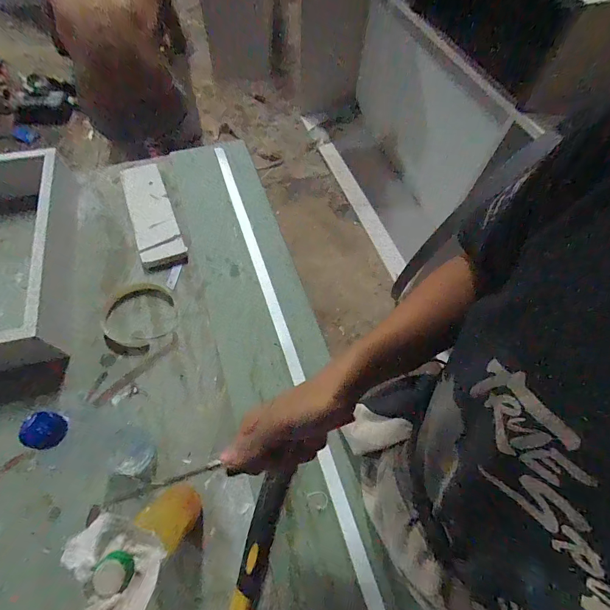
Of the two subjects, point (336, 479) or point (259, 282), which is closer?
point (336, 479)

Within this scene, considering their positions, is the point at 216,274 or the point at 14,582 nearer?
the point at 14,582

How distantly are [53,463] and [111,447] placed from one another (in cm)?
7.8

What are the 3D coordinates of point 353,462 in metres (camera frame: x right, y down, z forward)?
(0.071, 0.231, 0.498)

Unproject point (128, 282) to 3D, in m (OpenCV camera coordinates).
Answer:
(-0.328, -0.041, 0.631)

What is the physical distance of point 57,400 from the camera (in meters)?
0.54

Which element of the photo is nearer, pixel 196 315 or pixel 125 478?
pixel 125 478

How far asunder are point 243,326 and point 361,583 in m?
0.40

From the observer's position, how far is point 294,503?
470 millimetres

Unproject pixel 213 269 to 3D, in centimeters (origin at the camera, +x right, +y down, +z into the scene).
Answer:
(-17.6, -6.7, 65.1)

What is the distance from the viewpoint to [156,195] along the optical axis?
28.98 inches

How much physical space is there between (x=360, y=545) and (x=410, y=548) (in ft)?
0.39

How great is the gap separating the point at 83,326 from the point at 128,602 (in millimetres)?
440

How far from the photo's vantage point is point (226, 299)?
24.51 inches

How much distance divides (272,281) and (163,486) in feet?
1.19

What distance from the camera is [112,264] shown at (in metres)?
0.65

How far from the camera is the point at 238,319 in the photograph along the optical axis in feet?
1.97

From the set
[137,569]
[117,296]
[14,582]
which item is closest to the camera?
[137,569]

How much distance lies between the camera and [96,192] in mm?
757

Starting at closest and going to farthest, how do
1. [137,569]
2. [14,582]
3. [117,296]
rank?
[137,569]
[14,582]
[117,296]

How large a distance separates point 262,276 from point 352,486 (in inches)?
14.91

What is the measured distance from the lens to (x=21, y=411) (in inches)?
20.67

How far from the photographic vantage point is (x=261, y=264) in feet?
2.13
